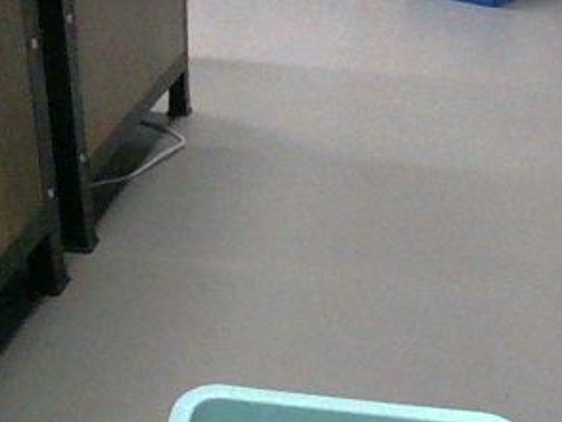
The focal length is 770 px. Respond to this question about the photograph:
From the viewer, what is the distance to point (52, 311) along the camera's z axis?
3.420 feet

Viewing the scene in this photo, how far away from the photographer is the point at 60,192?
3.595 ft

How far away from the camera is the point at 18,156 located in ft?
3.024

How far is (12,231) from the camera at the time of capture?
0.909m

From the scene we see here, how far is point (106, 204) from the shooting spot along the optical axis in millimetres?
1350

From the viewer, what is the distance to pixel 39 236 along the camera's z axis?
991 mm

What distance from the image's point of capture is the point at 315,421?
595 millimetres

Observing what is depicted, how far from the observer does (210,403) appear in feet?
1.916
